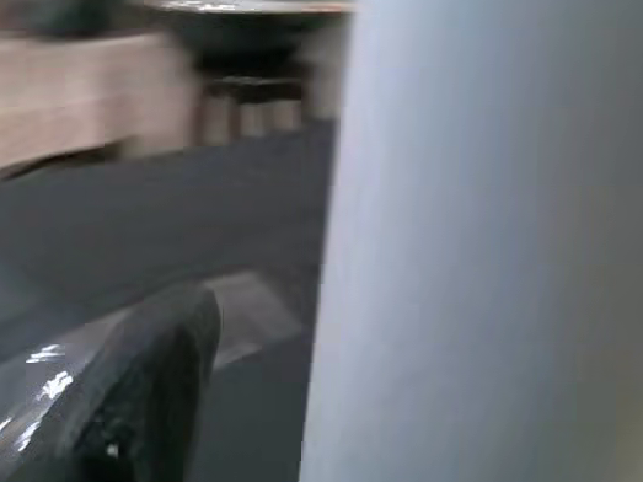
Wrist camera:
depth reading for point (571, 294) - 5.0 cm
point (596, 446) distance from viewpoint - 5.7 cm
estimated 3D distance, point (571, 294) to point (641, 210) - 1.0 cm
